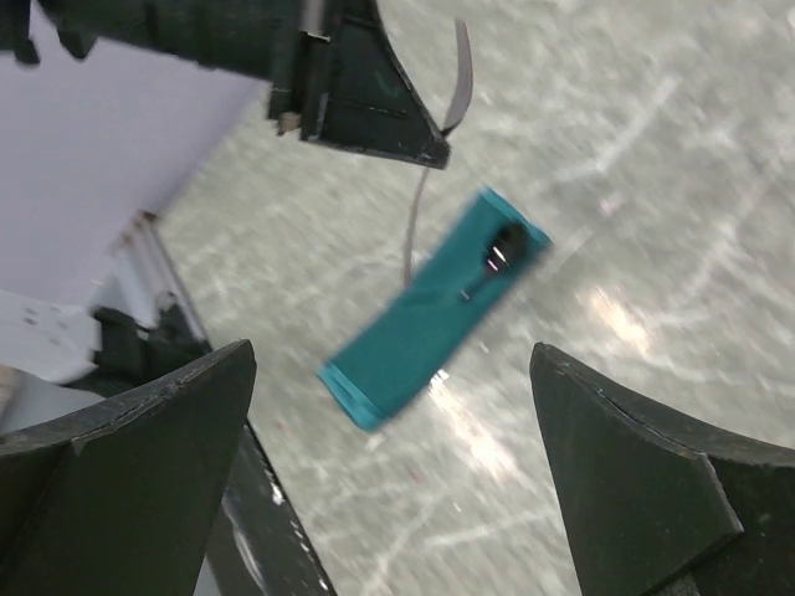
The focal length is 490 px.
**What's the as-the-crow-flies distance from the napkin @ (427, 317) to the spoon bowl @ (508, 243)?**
9.7 centimetres.

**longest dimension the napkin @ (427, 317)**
24.0 centimetres.

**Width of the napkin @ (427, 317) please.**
7.5 centimetres.

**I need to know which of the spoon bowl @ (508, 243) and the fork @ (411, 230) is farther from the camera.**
The fork.

